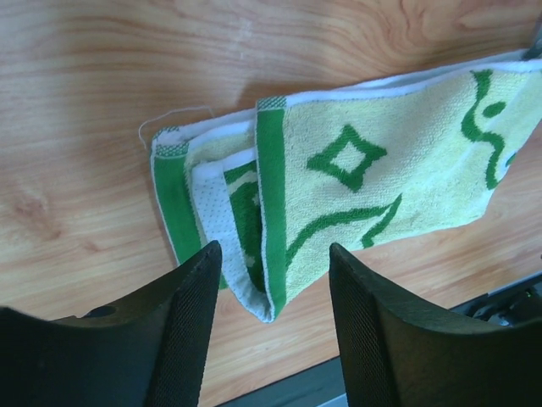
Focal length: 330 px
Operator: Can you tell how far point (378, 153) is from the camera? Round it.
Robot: Looks like 0.18 m.
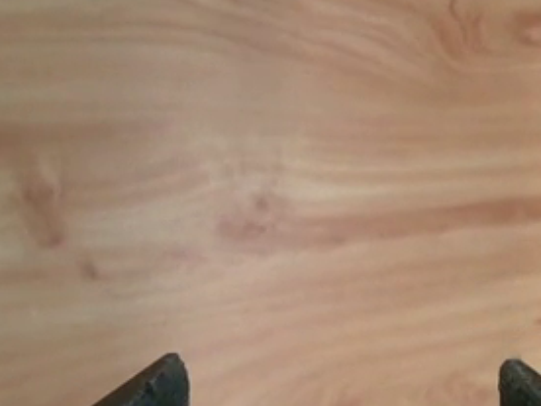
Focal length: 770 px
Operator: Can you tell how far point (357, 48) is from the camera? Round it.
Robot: Looks like 0.35 m.
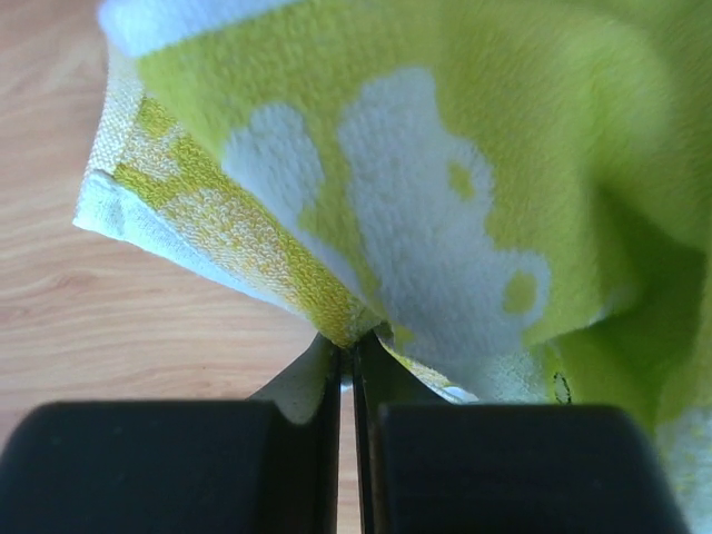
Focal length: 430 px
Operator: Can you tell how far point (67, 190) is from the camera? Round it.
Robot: Looks like 0.13 m.
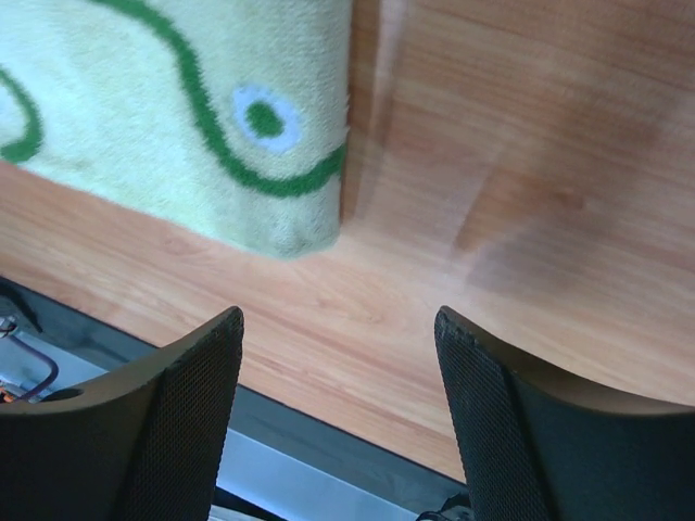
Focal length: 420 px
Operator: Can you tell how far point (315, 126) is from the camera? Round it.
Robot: Looks like 0.11 m.
